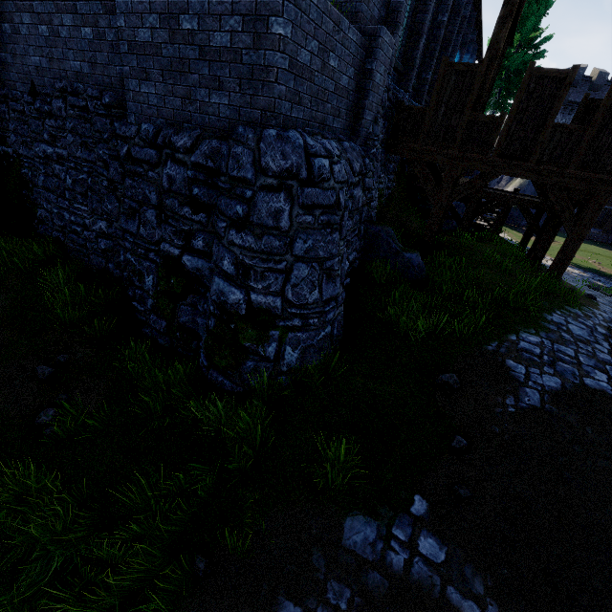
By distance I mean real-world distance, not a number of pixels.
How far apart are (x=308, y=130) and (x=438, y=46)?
12415 mm

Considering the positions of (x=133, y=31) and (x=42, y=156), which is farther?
(x=42, y=156)

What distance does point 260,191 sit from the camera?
4695mm

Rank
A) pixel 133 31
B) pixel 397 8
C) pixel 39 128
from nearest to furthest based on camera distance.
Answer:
pixel 133 31, pixel 39 128, pixel 397 8

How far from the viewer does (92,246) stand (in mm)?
7516

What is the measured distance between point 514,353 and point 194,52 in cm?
774

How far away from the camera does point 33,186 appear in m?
8.27

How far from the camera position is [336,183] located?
5.06 meters

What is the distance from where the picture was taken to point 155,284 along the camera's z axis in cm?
666

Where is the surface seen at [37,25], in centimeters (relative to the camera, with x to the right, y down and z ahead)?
(-575, -602, 656)

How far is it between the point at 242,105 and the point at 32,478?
6157 millimetres

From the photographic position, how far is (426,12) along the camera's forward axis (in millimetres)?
10562

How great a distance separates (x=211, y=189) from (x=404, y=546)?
5.99 meters

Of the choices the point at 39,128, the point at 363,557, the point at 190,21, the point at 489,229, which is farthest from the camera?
the point at 489,229

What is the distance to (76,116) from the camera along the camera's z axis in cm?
683

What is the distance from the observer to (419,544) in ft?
12.2

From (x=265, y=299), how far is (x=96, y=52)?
242 inches

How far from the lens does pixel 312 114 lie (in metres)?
5.66

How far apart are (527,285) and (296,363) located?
6.87 metres

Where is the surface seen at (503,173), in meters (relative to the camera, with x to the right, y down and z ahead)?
(5.72, -3.83, 8.86)

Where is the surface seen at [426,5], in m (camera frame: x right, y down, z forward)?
(4.14, -10.30, 10.48)

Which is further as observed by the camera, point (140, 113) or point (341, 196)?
point (140, 113)

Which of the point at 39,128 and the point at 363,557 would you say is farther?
the point at 39,128
